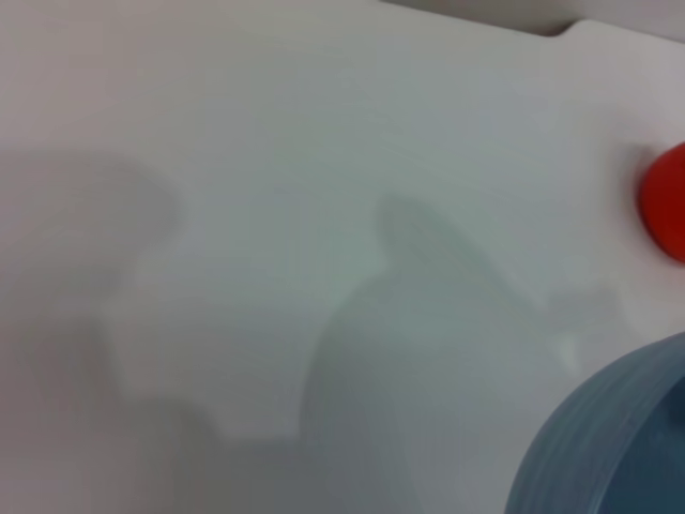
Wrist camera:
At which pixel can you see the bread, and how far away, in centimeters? The camera can't see the bread from here.
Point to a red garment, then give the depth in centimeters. I'd need a view that shows the red garment, and this one doesn't.
Locate a red toy and estimate the distance from the camera (centimeters). (667, 202), 38.9 centimeters
